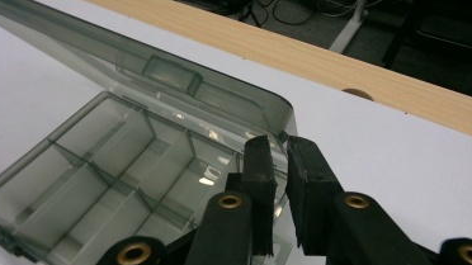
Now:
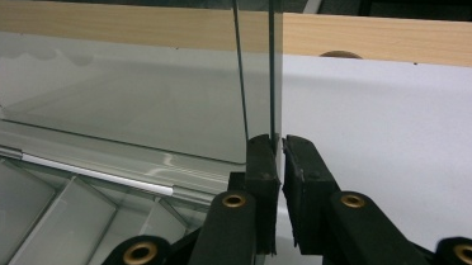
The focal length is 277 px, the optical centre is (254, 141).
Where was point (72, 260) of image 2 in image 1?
[166, 179]
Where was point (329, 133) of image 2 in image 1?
[336, 145]
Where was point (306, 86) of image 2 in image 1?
[329, 110]
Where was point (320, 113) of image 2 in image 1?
[334, 130]
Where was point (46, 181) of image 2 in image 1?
[150, 129]
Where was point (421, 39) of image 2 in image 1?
[419, 96]
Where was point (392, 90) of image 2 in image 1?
[385, 127]
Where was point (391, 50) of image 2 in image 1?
[395, 98]
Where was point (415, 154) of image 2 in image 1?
[388, 170]
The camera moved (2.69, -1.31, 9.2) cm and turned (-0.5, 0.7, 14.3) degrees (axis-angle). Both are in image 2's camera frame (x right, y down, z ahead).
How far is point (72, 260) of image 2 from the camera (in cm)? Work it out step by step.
In image 1: (166, 179)
Lens distortion: small
Without the rotation = (166, 179) rotated by (0.5, -0.7, -14.3) degrees = (174, 198)
Shift in x = 174 − 72 = 102 px
Pixels from centre = 174 − 254 = -80 px
Depth = (focal length × move right − pixels from centre × move ahead) / shift = (277 × 2.69 − (-80) × 9.2) / 102 = (745.13 − (-736)) / 102 = 1481.13 / 102 = 14.5 cm
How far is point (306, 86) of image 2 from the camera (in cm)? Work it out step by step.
In image 1: (329, 110)
Lens distortion: small
Without the rotation = (329, 110) rotated by (0.5, -0.7, -14.3) degrees = (315, 91)
Shift in x = 315 − 306 = 9 px, too small to triangulate
Estimated depth ≈ 20.6 cm
